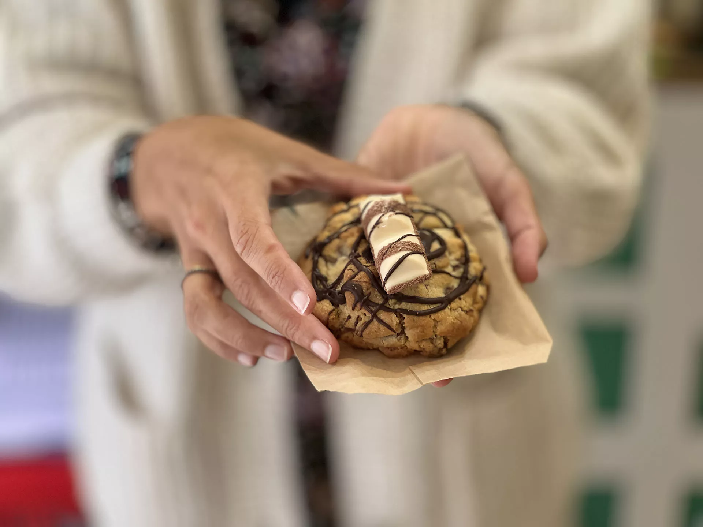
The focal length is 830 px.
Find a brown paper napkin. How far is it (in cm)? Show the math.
Pixel: (472, 352)
Endpoints: (294, 346), (516, 279)
Span in pixels = √((516 − 294)² + (346 − 279)²) = 232 px
Real span ≈ 11.4 cm
Distance from the camera = focal length × real span ÷ span in pixels = 830 × 11.4 ÷ 232 = 40.8 cm
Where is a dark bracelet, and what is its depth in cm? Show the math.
Pixel: (125, 198)
Endpoints: (118, 142), (148, 249)
Span in pixels = √((148 − 118)² + (249 − 142)²) = 111 px
Real span ≈ 6.1 cm
Distance from the camera = focal length × real span ÷ span in pixels = 830 × 6.1 ÷ 111 = 45.6 cm
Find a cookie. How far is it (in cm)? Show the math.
Pixel: (404, 307)
Endpoints: (299, 264), (485, 302)
Span in pixels = √((485 − 299)² + (302 − 264)²) = 190 px
Real span ≈ 9.1 cm
Distance from the camera = focal length × real span ÷ span in pixels = 830 × 9.1 ÷ 190 = 39.8 cm
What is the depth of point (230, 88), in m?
0.502
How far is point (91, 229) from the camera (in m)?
0.472
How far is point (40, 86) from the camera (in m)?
0.500
